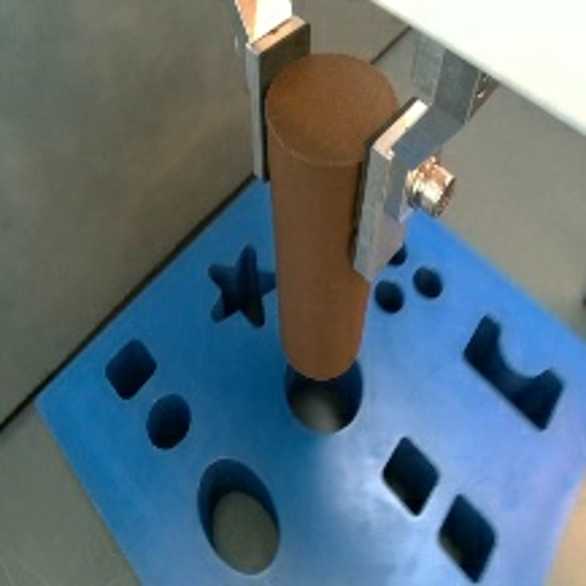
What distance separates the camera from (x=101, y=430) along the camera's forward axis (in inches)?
8.53

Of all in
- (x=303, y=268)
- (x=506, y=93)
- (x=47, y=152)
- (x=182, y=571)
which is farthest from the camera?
(x=506, y=93)

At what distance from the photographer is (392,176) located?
0.111 metres

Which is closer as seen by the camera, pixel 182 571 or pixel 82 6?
pixel 182 571

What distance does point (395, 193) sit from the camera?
0.114 m

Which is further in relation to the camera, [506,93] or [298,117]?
[506,93]

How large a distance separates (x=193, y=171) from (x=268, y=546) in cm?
20.8

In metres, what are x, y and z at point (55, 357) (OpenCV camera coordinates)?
(-0.156, 0.032, 0.277)

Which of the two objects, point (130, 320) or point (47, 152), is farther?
point (47, 152)

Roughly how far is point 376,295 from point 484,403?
0.255 feet

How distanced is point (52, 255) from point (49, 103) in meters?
0.072

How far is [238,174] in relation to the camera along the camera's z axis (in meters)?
0.353

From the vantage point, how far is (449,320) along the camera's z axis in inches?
9.76

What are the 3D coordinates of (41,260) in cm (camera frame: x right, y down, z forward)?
(-16.0, -1.6, 26.9)

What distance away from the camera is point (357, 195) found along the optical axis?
126mm

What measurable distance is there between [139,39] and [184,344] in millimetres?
170

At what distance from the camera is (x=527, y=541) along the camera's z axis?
0.198 m

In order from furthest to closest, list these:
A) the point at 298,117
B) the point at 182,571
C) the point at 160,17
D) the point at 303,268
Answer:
1. the point at 160,17
2. the point at 182,571
3. the point at 303,268
4. the point at 298,117

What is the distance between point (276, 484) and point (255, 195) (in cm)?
14.4

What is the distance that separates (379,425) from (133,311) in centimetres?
14.7

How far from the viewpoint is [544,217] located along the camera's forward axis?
13.85 inches

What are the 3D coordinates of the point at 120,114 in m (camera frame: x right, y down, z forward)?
(-0.119, -0.092, 0.290)

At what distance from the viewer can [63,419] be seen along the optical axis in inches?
8.60
